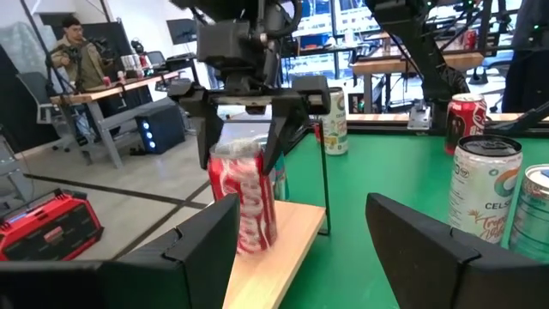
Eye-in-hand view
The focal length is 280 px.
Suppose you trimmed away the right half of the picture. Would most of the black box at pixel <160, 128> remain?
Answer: Yes
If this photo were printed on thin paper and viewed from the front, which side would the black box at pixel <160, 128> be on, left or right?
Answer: Left
